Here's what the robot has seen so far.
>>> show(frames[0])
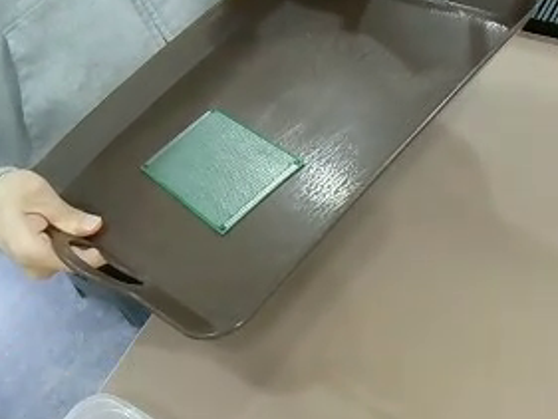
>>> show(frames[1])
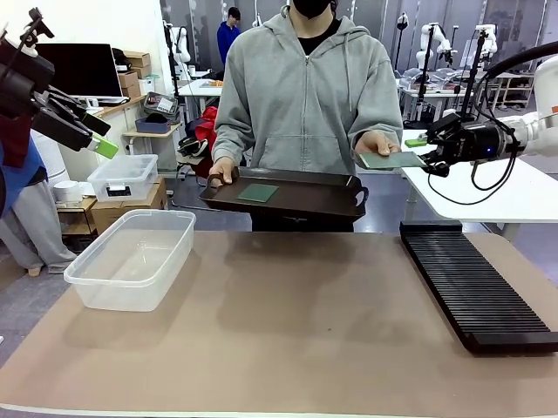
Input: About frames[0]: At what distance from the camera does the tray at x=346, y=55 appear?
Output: 24.8in.
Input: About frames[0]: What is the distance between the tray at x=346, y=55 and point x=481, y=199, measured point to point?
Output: 7.7in.
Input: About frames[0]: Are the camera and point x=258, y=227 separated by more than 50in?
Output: No.
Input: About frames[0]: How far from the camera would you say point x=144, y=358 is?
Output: 26.9in.
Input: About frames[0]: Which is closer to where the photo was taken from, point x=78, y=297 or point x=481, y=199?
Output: Point x=481, y=199.
